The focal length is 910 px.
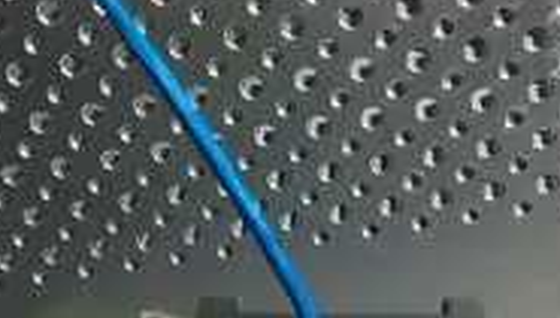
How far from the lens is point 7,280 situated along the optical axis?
37.7 cm

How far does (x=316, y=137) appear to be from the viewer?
326mm

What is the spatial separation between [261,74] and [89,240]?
0.338 feet

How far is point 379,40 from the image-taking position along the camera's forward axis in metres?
0.31

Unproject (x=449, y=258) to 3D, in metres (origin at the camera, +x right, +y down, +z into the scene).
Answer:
(0.066, 0.039, 0.349)

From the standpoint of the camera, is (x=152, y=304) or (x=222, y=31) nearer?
(x=222, y=31)

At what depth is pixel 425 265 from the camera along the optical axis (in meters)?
0.35

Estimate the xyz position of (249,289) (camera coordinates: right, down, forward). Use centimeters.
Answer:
(-1.2, 5.3, 36.8)

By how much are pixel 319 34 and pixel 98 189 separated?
0.351ft

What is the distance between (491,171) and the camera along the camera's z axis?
32.6 centimetres

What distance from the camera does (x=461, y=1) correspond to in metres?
0.29

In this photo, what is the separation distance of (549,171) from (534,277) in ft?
0.16

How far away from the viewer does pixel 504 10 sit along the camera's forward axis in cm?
29.7

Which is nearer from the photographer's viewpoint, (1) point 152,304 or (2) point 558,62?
(2) point 558,62

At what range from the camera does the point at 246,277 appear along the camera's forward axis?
36.4cm

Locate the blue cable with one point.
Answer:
(171, 89)
